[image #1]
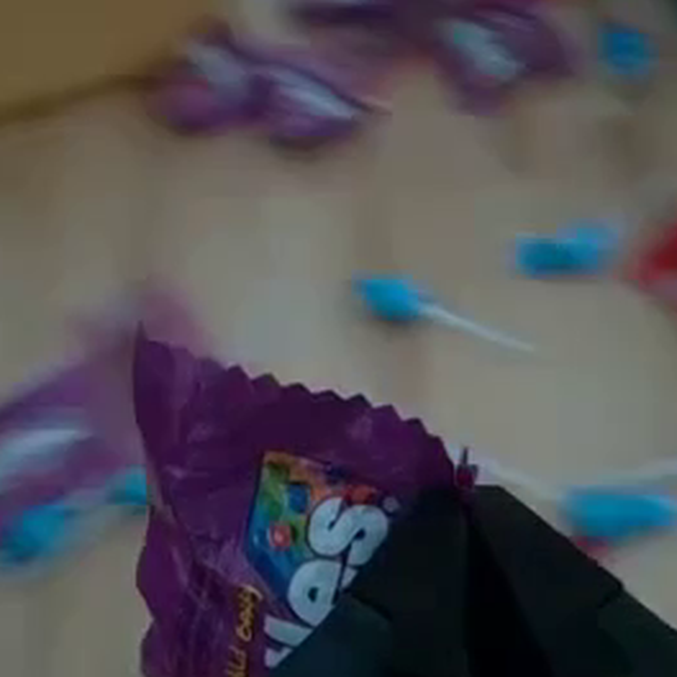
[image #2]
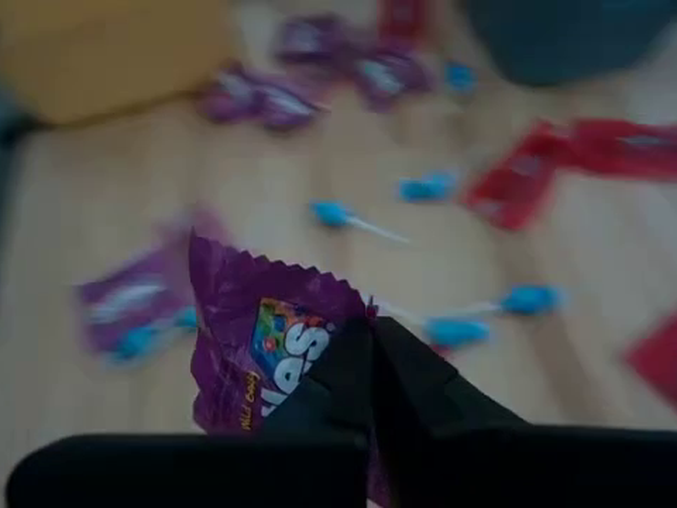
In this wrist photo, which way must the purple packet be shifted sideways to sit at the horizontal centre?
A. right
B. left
A.
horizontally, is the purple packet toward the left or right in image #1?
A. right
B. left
B.
